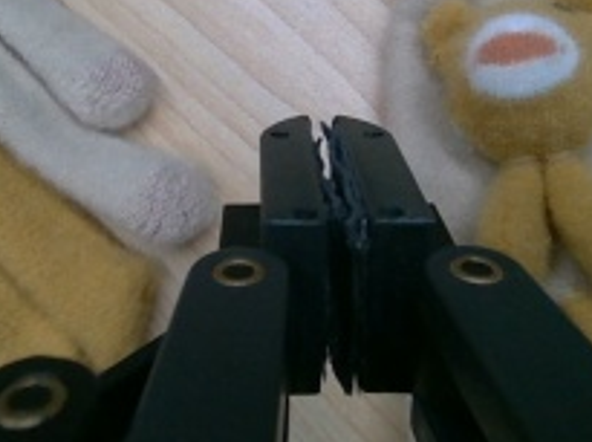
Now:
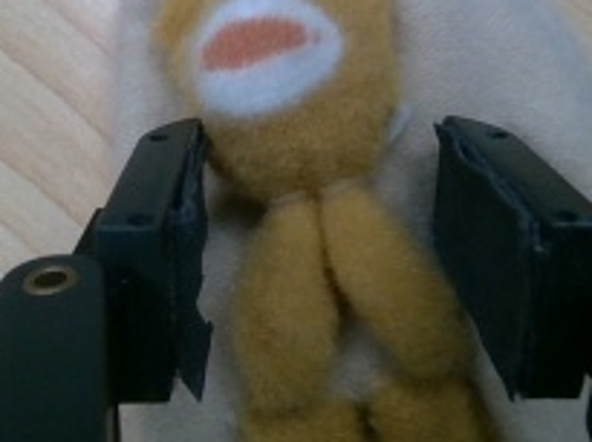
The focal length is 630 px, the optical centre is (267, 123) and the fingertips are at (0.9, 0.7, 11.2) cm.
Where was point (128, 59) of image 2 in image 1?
[399, 47]
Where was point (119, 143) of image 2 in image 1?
[390, 107]
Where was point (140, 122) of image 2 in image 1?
[408, 93]
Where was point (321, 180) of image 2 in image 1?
[550, 149]
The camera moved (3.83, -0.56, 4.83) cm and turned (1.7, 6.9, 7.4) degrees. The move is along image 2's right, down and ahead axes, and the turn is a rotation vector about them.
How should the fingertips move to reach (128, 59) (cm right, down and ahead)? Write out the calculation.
In image 1: (399, 47)
Lens distortion: small
Corrected for the turn = (399, 47) rotated by (-1.7, -6.9, -7.4) degrees = (312, 56)
Disparity in x = 312 − 128 = 184 px
Pixels from centre = 312 − 267 = 45 px
Depth = (focal length × move right − pixels from centre × move ahead) ÷ disparity = (630 × 3.83 − 45 × 4.83) ÷ 184 = (2412.9 − 217.35) ÷ 184 = 2195.55 ÷ 184 = 11.9 cm
Right of the camera = (x − centre x) × depth ÷ focal length = (128 − 267) × 11.9 ÷ 630 = -2.6 cm
Down from the camera = (y − centre y) × depth ÷ focal length = (59 − 123) × 11.9 ÷ 630 = -1.2 cm
Offset = (right, down, depth) − fingertips = (-2.6, -1.2, 11.9) − (0.9, 0.7, 11.2) = (-3.5, -1.9, 0.7) cm
Between the fingers? maybe
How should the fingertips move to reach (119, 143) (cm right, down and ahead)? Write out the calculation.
In image 1: (390, 107)
Lens distortion: small
Corrected for the turn = (390, 107) rotated by (-1.7, -6.9, -7.4) degrees = (311, 115)
Disparity in x = 311 − 119 = 192 px
Pixels from centre = 311 − 267 = 44 px
Depth = (focal length × move right − pixels from centre × move ahead) ÷ disparity = (630 × 3.83 − 44 × 4.83) ÷ 192 = (2412.9 − 212.52) ÷ 192 = 2200.38 ÷ 192 = 11.5 cm
Right of the camera = (x − centre x) × depth ÷ focal length = (119 − 267) × 11.5 ÷ 630 = -2.7 cm
Down from the camera = (y − centre y) × depth ÷ focal length = (143 − 123) × 11.5 ÷ 630 = 0.4 cm
Offset = (right, down, depth) − fingertips = (-2.7, 0.4, 11.5) − (0.9, 0.7, 11.2) = (-3.6, -0.3, 0.3) cm
Between the fingers? maybe
